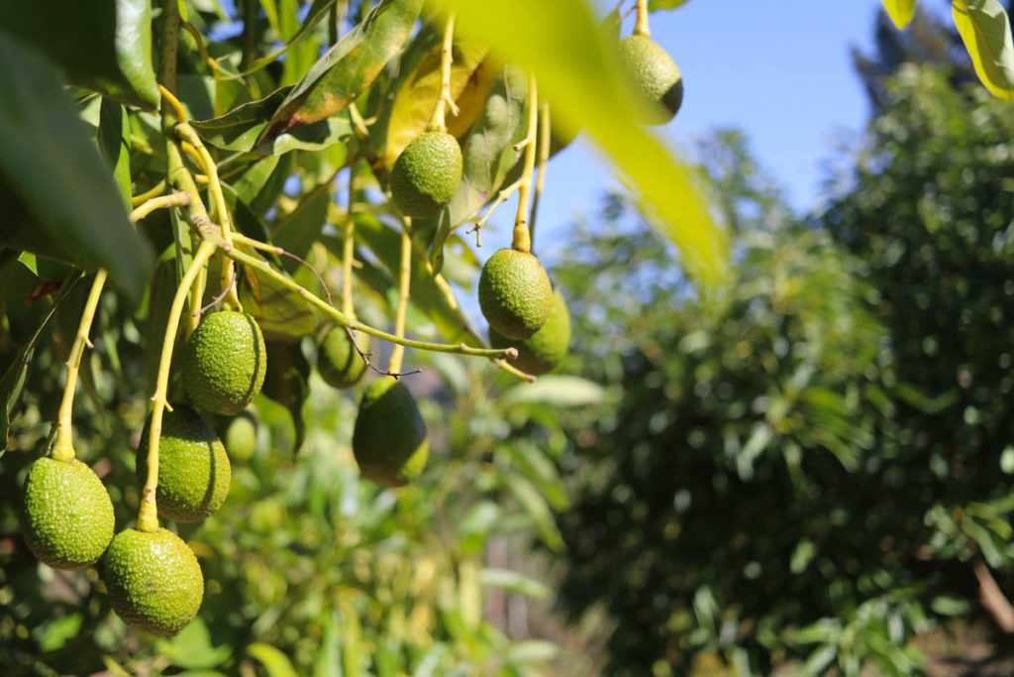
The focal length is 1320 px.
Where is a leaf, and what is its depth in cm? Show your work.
Position in the image: (429, 91)
Edges: (383, 162), (478, 41)
Size in the image = √((478 - 383)² + (162 - 41)²) = 154 px
True size ≈ 10.4 cm
Depth = focal length · true size / size in the image = 1320 · 10.4 / 154 = 89.1 cm
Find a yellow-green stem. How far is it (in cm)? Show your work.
Position in the image: (161, 389)
Edges: (139, 529), (204, 241)
Size in the image = √((204 - 139)² + (529 - 241)²) = 295 px
True size ≈ 16.2 cm
Depth = focal length · true size / size in the image = 1320 · 16.2 / 295 = 72.5 cm
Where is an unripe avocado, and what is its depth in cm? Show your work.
Position in the image: (66, 513)
Edges: (52, 459), (79, 567)
Size in the image = √((79 - 52)² + (567 - 459)²) = 111 px
True size ≈ 6.1 cm
Depth = focal length · true size / size in the image = 1320 · 6.1 / 111 = 72.5 cm
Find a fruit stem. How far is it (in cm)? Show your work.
Position in the image: (324, 304)
Edges: (190, 222), (515, 356)
Size in the image = √((515 - 190)² + (356 - 222)²) = 352 px
True size ≈ 19.3 cm
Depth = focal length · true size / size in the image = 1320 · 19.3 / 352 = 72.4 cm
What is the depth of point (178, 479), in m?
0.763
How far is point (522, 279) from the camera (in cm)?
78.1
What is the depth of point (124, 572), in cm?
72.5
